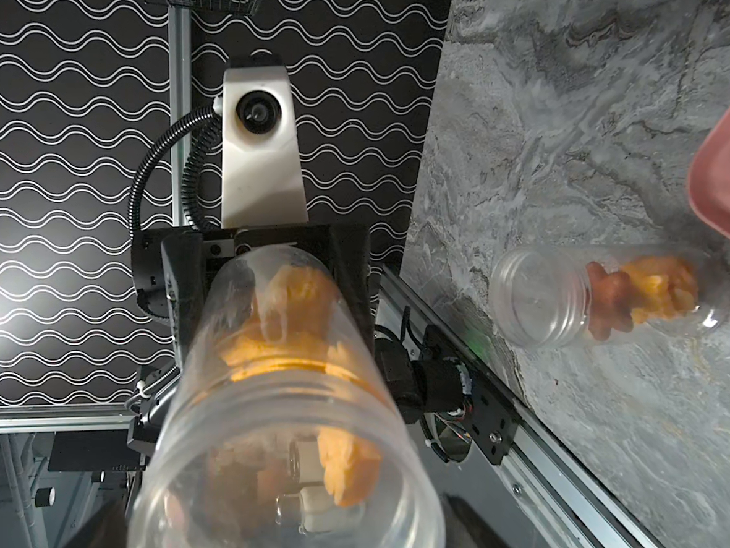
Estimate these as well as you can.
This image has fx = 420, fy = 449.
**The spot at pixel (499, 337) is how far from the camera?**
It's 52.2 centimetres away.

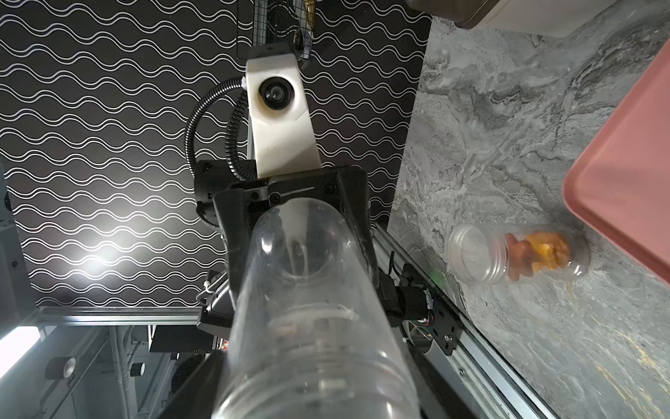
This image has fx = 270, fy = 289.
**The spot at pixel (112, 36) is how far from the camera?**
It's 54.3 centimetres away.

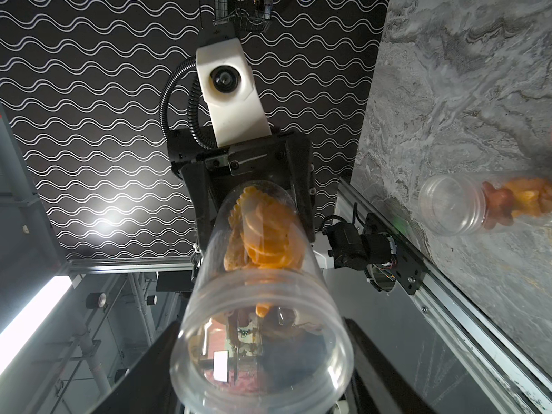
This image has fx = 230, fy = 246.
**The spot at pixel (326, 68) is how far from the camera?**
It's 63.9 centimetres away.

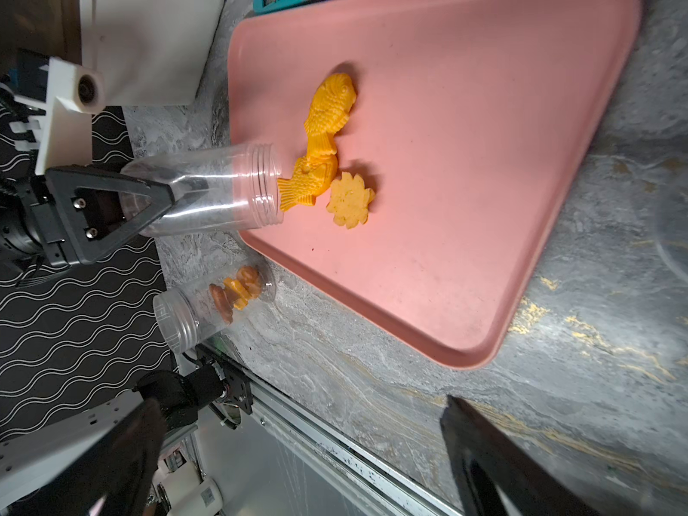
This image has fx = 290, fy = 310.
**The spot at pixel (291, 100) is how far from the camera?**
It's 26.4 centimetres away.

